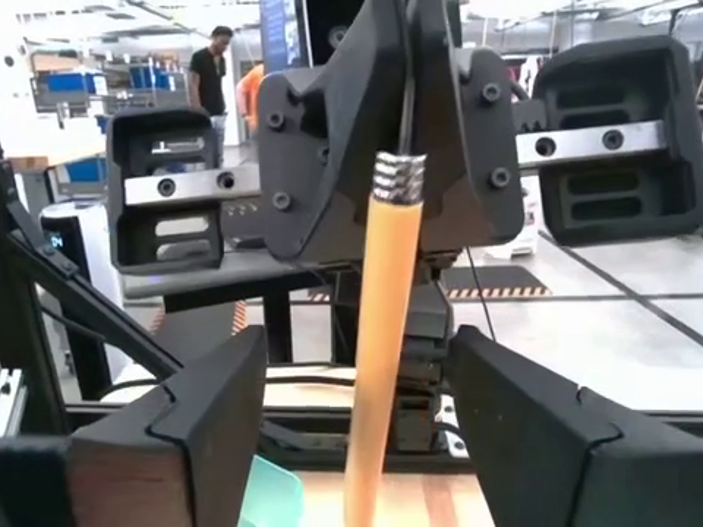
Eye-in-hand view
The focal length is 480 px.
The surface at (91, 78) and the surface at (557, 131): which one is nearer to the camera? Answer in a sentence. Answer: The surface at (557, 131) is closer to the camera.
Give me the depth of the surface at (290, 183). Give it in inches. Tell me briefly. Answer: About 5.4 in from the camera.
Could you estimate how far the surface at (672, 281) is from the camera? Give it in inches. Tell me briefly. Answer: Looks like 121.7 in.
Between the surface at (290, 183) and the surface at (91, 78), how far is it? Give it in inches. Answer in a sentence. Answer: It comes to 204.1 in.
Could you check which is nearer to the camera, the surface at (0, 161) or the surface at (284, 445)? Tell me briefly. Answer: The surface at (0, 161), it seems.
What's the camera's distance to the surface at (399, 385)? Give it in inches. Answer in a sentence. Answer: I'd estimate 16.8 in.
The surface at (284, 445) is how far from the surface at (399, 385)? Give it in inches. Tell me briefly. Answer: ~4.8 in
